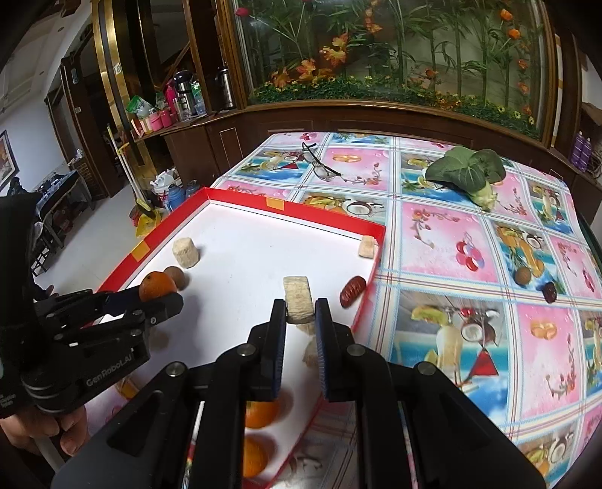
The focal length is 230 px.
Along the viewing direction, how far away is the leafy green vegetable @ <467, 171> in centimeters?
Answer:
It's 25.5 cm away.
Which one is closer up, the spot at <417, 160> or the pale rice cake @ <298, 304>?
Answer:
Pretty sure it's the pale rice cake @ <298, 304>.
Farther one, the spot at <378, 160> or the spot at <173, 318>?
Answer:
Looks like the spot at <378, 160>.
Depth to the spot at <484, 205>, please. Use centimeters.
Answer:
Looks like 24.8 cm.
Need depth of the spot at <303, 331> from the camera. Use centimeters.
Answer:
The spot at <303, 331> sits about 17.3 cm away.
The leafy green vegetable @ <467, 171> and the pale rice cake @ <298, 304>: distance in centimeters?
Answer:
I get 31.3 cm.
